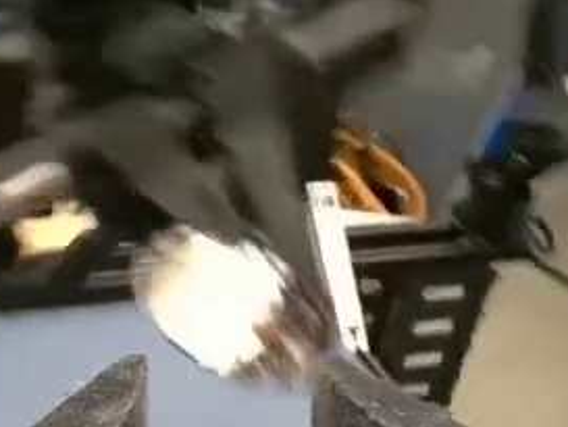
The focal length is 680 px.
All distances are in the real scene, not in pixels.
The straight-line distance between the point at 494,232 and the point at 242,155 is 0.633 meters.
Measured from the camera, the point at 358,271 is 0.718 meters away.
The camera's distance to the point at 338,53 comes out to 0.230 meters.
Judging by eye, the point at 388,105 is 1.383 meters from the camera.
